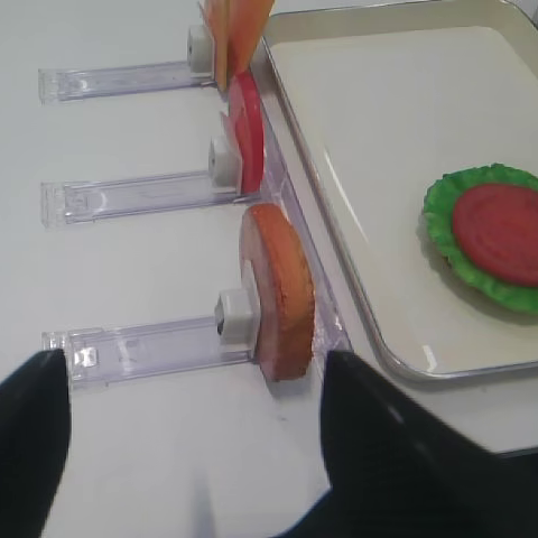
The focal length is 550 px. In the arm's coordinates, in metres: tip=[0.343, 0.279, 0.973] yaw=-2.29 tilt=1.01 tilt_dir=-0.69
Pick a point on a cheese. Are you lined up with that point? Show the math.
Cheese: pixel (221, 34)
Spot straight below the gripper: (207, 532)
Gap right in the picture ≈ 0.021 m
Gap up in the picture ≈ 0.342 m
Picture right, in the arm's axes = (cos(yaw), sin(yaw)) = (cos(-2.29), sin(-2.29)) = (-0.659, -0.752)
Picture up, in the arm's axes = (-sin(yaw), cos(yaw)) = (0.752, -0.659)
Move = gap right × picture right + gap up × picture up = 0.021 × (-0.659, -0.752) + 0.342 × (0.752, -0.659) = (0.243, -0.241) m
Goal = tip + move = (0.343, 0.279) + (0.243, -0.241) = (0.586, 0.038) m
Distance to move = √(0.243² + (-0.241)²) = 0.342 m
Lined up (within 0.02 m)? 0.342 ≥ 0.02, so no
